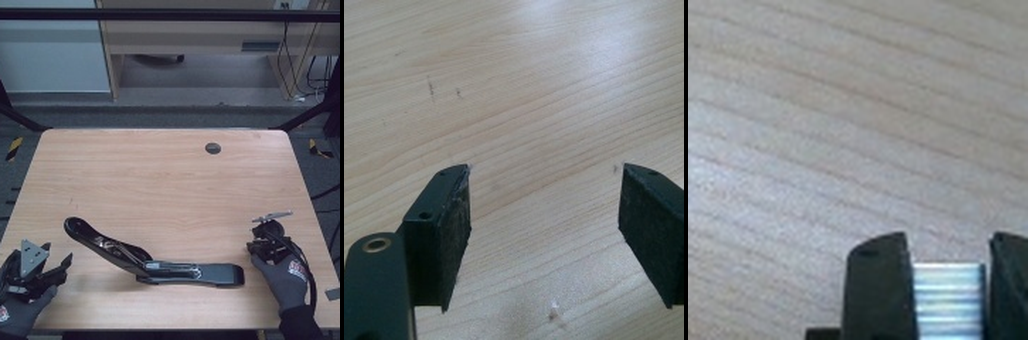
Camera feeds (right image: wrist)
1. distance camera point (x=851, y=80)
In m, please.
about 0.131 m
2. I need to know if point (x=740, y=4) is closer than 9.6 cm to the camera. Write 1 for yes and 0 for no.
0
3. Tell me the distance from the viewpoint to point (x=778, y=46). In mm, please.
about 134 mm
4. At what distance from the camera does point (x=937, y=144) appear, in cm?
about 12.6 cm
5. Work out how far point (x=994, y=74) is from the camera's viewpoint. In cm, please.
about 12.9 cm
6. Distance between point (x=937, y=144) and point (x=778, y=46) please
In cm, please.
about 3.6 cm
